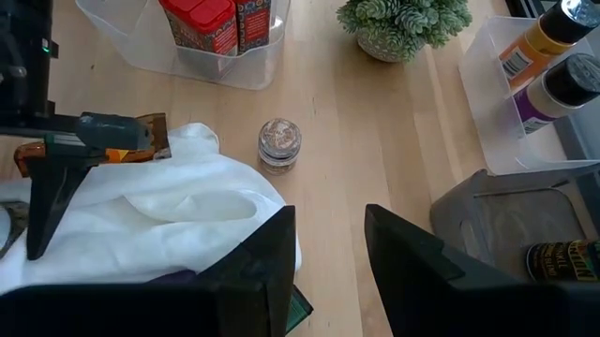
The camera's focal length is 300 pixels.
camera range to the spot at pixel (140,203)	22 cm
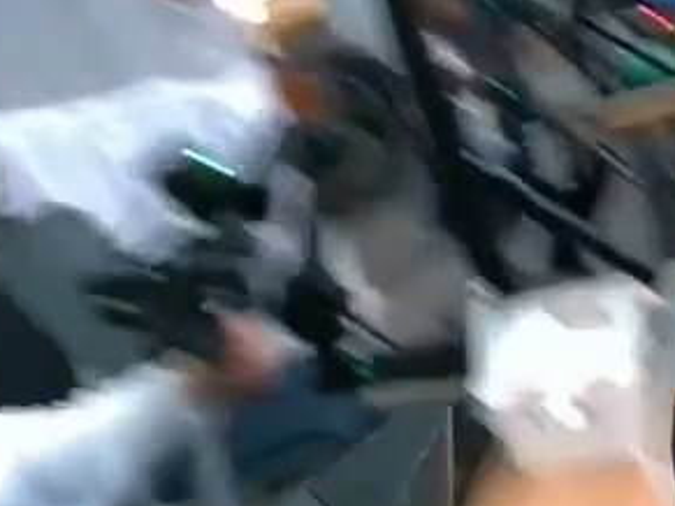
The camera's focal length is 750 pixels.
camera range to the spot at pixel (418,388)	93 cm
